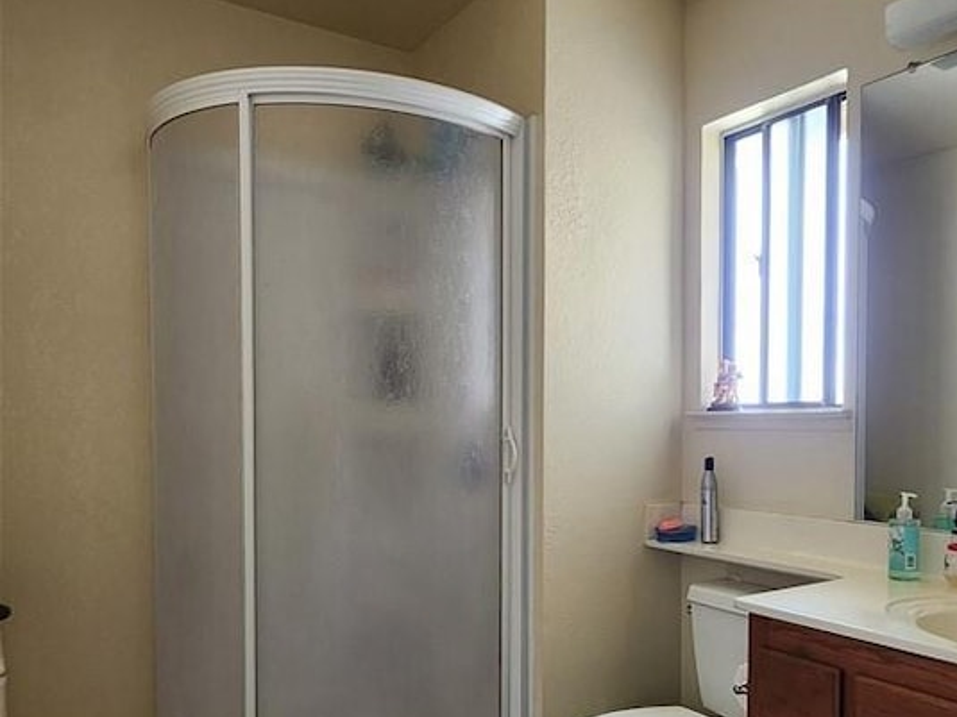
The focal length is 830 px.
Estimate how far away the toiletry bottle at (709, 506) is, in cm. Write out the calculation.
Endpoints: (709, 455), (709, 546)
Actual size ≈ 27.0 cm
Size in the image = 546 − 455 = 91 px
Depth = focal length × actual size ÷ size in the image = 830 × 27.0 ÷ 91 = 246.3 cm
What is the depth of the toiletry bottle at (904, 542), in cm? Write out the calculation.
Endpoints: (904, 491), (904, 582)
Actual size ≈ 20.7 cm
Size in the image = 582 − 491 = 91 px
Depth = focal length × actual size ÷ size in the image = 830 × 20.7 ÷ 91 = 188.8 cm
